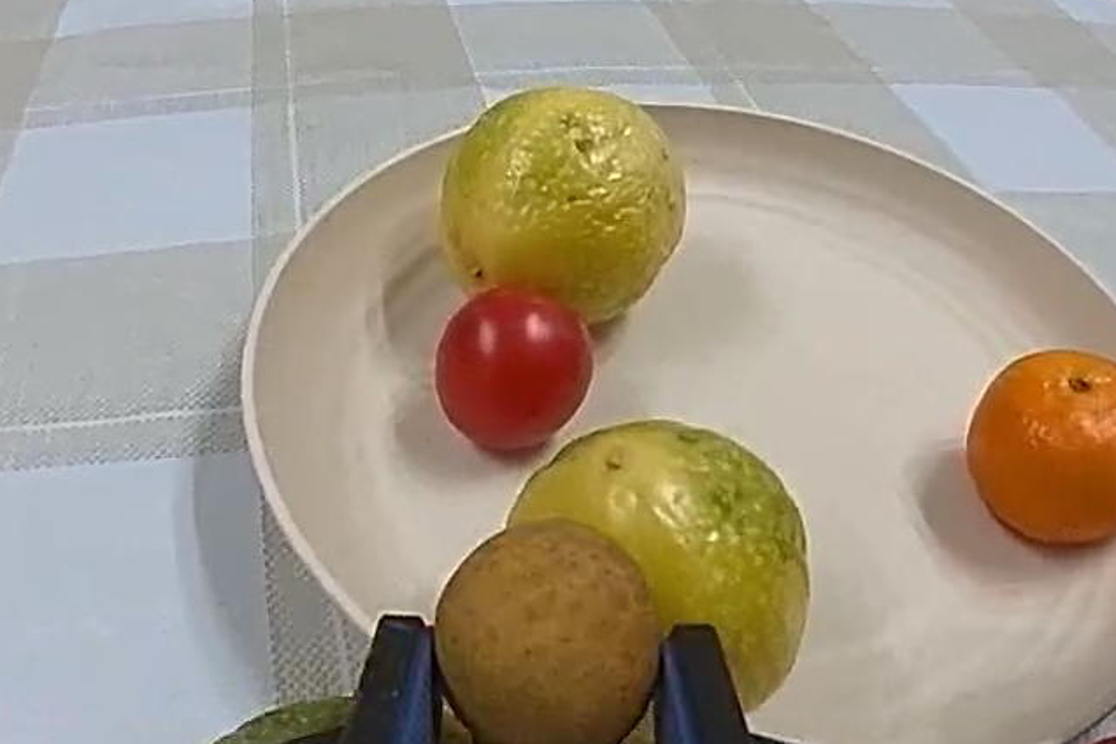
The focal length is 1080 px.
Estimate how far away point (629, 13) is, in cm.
47.7
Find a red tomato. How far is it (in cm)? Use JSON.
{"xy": [515, 371], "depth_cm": 24.7}
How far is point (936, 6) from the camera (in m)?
0.53
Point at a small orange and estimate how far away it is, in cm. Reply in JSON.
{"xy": [1067, 444], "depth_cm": 23.4}
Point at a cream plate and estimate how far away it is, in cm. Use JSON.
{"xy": [836, 257], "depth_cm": 32.8}
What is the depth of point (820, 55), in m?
0.46
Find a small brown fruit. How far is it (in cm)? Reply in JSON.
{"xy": [550, 643], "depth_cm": 12.0}
